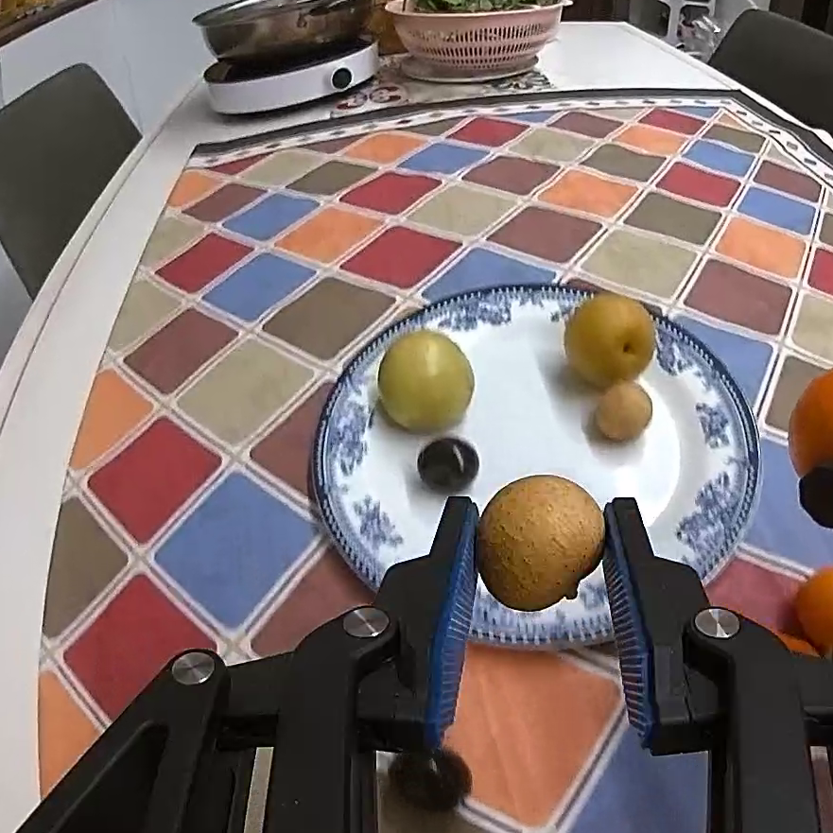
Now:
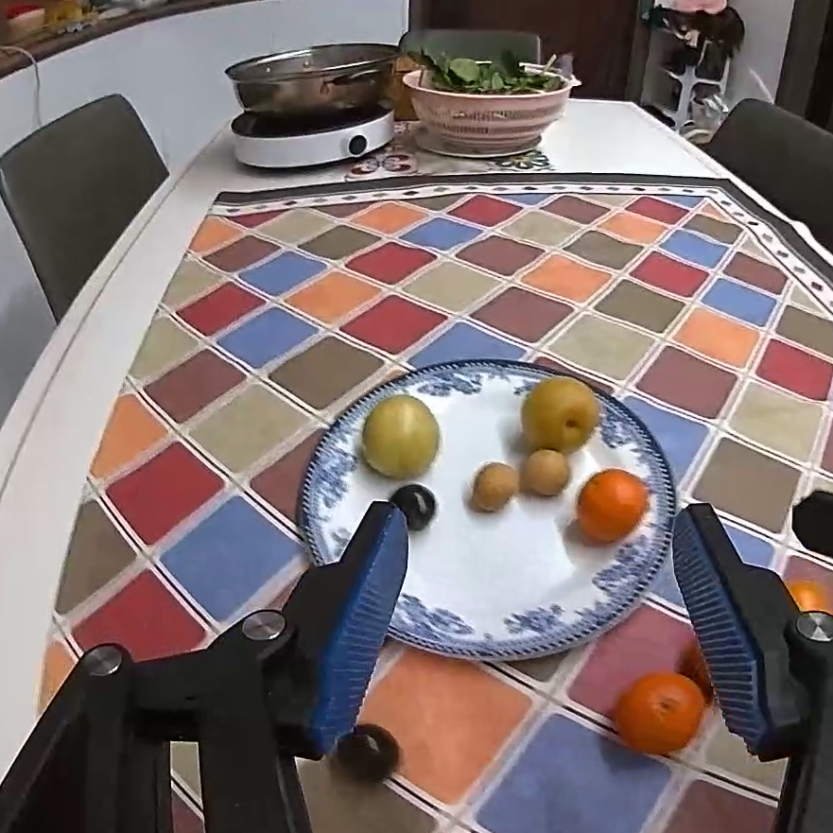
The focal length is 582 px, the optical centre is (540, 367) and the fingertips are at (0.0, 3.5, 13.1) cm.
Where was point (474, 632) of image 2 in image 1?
[543, 613]
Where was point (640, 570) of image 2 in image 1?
[727, 516]
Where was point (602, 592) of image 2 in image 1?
[688, 546]
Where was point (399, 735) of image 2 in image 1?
[466, 751]
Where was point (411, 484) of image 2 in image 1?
[445, 437]
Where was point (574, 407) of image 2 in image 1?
[629, 329]
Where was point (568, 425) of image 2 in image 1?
[625, 350]
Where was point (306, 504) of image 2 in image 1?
[320, 473]
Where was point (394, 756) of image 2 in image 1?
[463, 778]
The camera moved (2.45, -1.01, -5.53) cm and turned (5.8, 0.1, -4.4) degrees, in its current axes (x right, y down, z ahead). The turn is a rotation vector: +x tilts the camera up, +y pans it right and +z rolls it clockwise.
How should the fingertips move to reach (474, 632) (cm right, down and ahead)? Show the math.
In image 1: (543, 613)
Lens distortion: too large to triangulate
Estimated depth ≈ 26.0 cm
Right of the camera ≈ -3.2 cm
Down from the camera ≈ 12.8 cm
From the fingertips = (right, down, depth) - fingertips = (-3.2, 12.8, 26.0) - (0.0, 3.5, 13.1) = (-3.2, 9.3, 12.9) cm
If I closed now, would that point be between the fingertips? no
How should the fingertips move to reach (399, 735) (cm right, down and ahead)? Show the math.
In image 1: (466, 751)
Lens distortion: too large to triangulate
Estimated depth ≈ 22.4 cm
Right of the camera ≈ -6.5 cm
Down from the camera ≈ 16.9 cm
From the fingertips = (right, down, depth) - fingertips = (-6.5, 16.9, 22.4) - (0.0, 3.5, 13.1) = (-6.5, 13.4, 9.3) cm
If I closed now, would that point be between the fingertips? no
